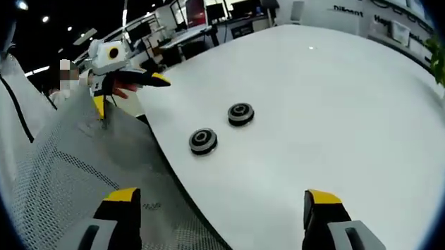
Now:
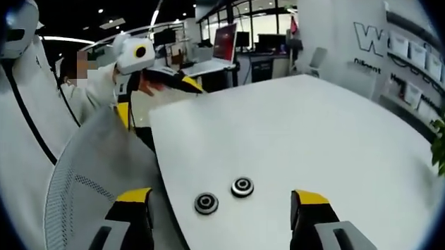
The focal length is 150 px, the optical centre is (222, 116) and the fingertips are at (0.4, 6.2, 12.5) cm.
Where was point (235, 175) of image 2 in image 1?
[230, 106]
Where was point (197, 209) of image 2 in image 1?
[192, 149]
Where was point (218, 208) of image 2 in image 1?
[217, 142]
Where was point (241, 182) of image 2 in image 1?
[237, 108]
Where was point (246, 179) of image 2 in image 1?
[243, 104]
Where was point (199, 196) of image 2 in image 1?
[194, 134]
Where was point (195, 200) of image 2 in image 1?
[189, 140]
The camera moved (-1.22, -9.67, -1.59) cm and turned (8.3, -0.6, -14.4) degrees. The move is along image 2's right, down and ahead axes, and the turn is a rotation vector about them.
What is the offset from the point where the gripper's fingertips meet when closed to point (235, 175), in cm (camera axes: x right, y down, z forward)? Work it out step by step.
Match in image 1: (230, 106)
Lens distortion: too large to triangulate
Depth ≈ 30.4 cm
Right of the camera ≈ 2.8 cm
Down from the camera ≈ 12.8 cm
From the fingertips = (right, down, depth) − fingertips = (2.8, 12.8, 30.4) − (0.4, 6.2, 12.5) = (2.4, 6.6, 17.9) cm
Would the fingertips close on that exact spot? no
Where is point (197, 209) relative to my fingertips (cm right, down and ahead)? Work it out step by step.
Match in image 1: (192, 149)
Lens distortion: too large to triangulate
Depth ≈ 23.0 cm
Right of the camera ≈ -4.6 cm
Down from the camera ≈ 16.8 cm
From the fingertips = (right, down, depth) − fingertips = (-4.6, 16.8, 23.0) − (0.4, 6.2, 12.5) = (-5.0, 10.6, 10.5) cm
Would the fingertips close on that exact spot? no
